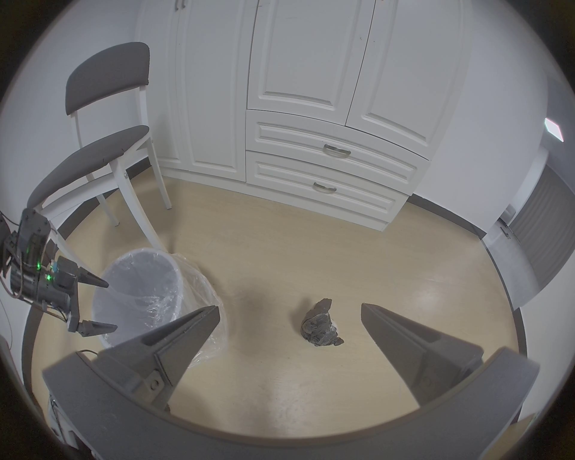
how far the surface at (x=310, y=351) from the surface at (x=339, y=166)
Use centimetres. -> That's roughly 68.2 centimeters.
How far is the surface at (x=306, y=222) from the surface at (x=313, y=153)? Use centimetres. -> Close to 32.5 centimeters.
What's the camera's distance to the surface at (x=306, y=222)? Use centimetres. -> 76.9 centimeters from the camera.
From this vantage point, how far off is the surface at (x=347, y=262)? Use centimetres. -> 62.8 centimeters from the camera.
Quick one: depth of the surface at (x=313, y=153)? Use centimetres. -> I'd say 60.3 centimeters.
For this image, is the surface at (x=260, y=174) less than 100 centimeters away from the camera? -> yes
For this image, determine the depth of the surface at (x=339, y=166). Use centimetres. -> The camera is 61.2 centimeters from the surface at (x=339, y=166).
